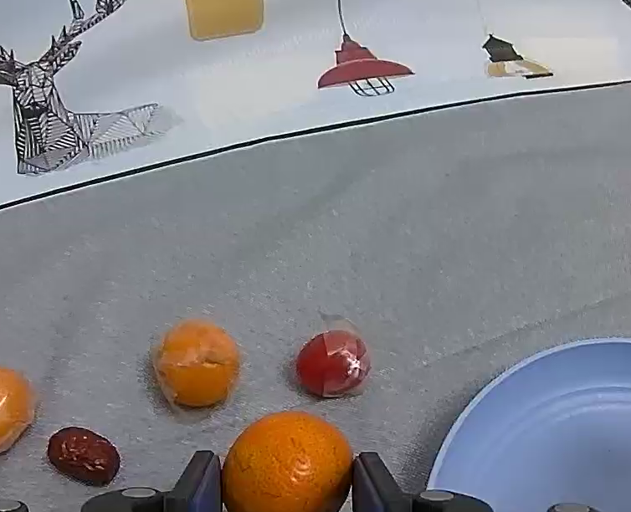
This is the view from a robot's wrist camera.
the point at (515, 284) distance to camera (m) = 0.326
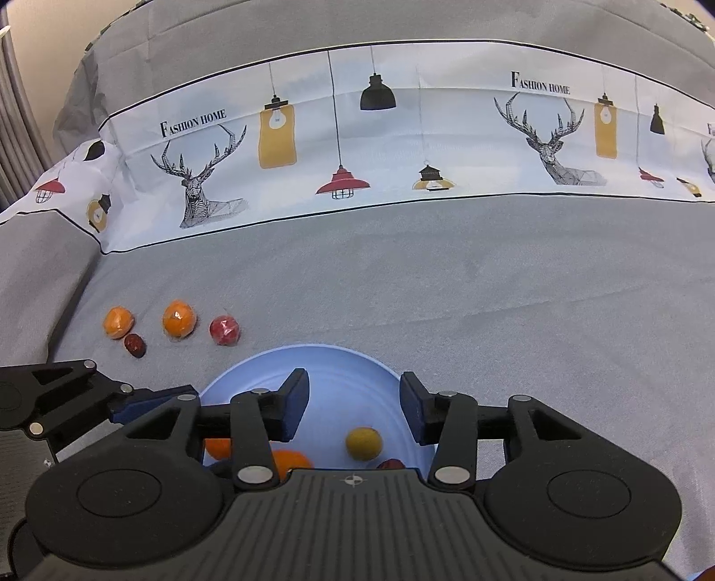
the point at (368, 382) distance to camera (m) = 0.254
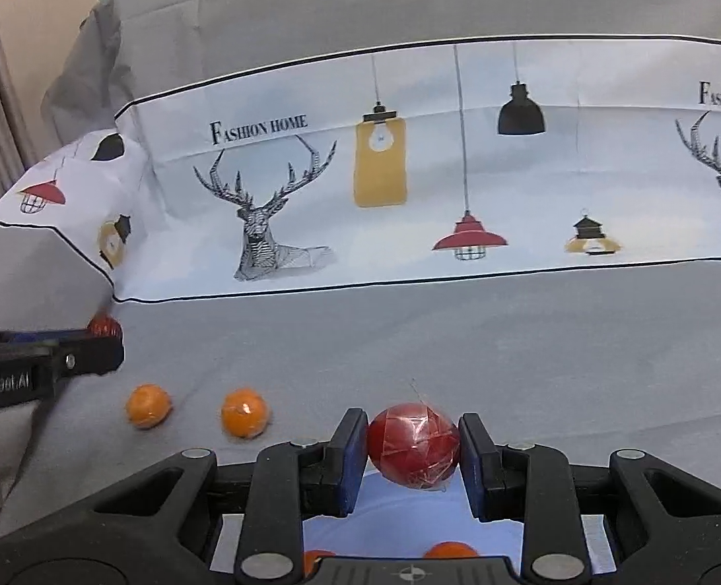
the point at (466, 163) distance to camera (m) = 0.543
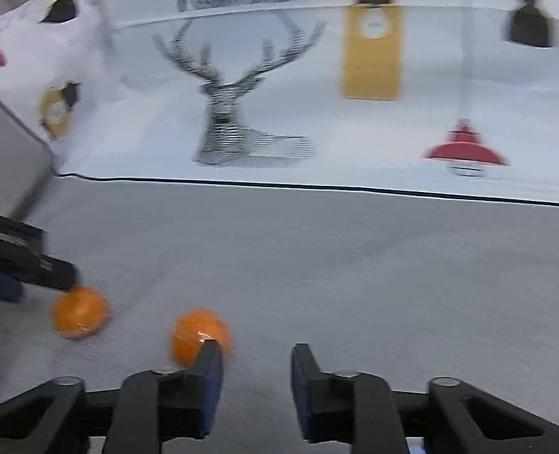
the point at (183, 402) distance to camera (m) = 0.095
